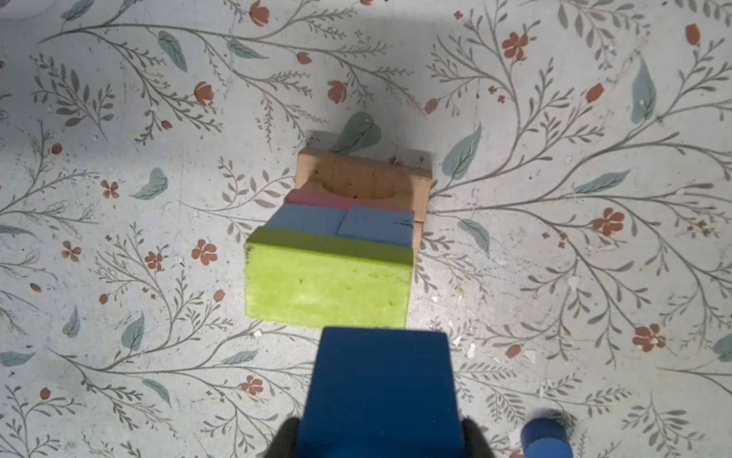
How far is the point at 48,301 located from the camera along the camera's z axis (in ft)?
1.021

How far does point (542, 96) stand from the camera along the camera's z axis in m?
0.220

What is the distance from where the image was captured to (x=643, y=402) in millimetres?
273

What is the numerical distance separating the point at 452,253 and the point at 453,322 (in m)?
0.044

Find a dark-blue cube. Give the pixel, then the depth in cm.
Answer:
(379, 375), 9.2 cm

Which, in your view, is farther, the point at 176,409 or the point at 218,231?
the point at 176,409

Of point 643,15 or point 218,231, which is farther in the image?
point 218,231

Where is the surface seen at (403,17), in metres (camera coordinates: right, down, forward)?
(0.020, -0.104, 0.217)

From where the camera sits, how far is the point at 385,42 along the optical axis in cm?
22.2

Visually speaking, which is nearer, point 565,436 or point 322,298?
point 322,298

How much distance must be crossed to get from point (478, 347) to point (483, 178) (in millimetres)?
104

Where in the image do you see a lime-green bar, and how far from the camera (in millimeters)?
[328, 286], 155 millimeters

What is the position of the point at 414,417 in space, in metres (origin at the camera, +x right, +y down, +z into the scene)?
(0.009, 0.033, 0.083)

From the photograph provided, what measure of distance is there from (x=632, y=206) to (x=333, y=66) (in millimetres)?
181

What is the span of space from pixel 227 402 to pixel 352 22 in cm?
25.6

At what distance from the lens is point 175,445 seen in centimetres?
34.1

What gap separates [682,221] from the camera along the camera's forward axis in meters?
0.231

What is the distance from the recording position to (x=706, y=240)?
23.3 cm

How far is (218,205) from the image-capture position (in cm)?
26.8
